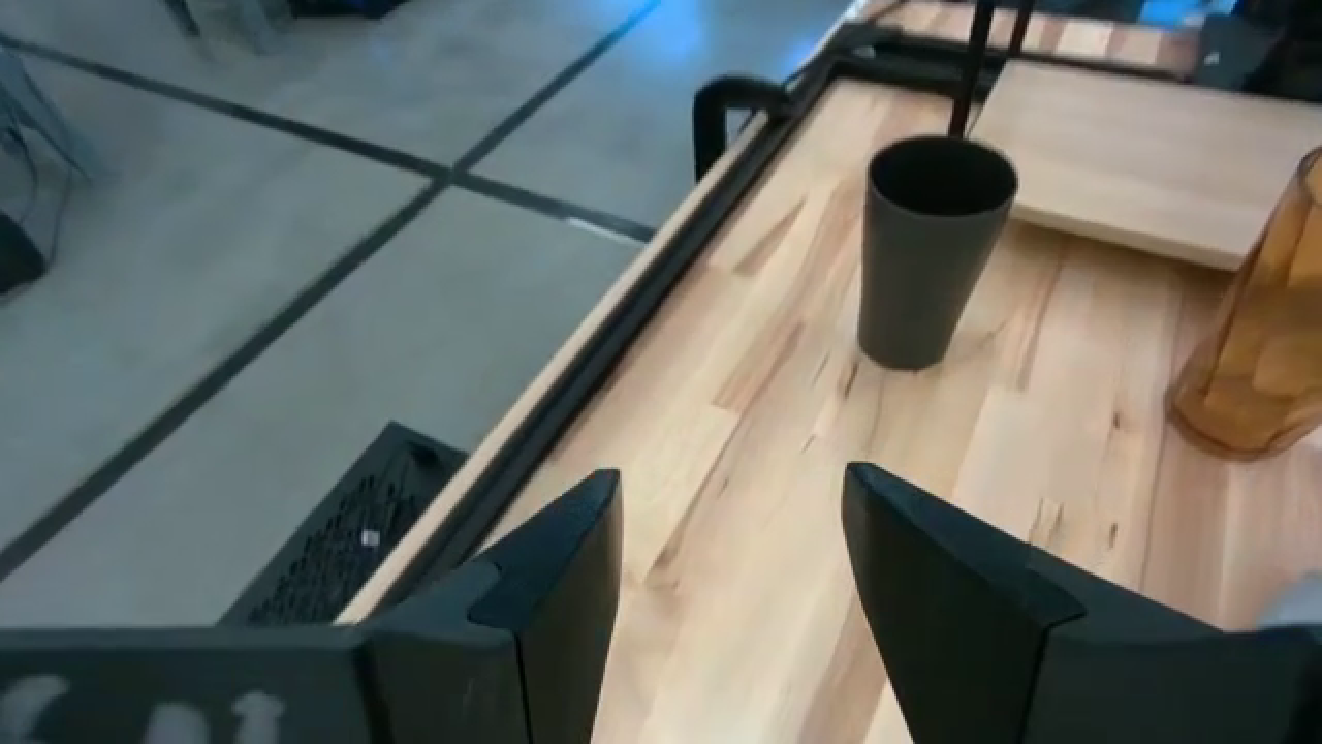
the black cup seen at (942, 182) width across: 0.065 metres
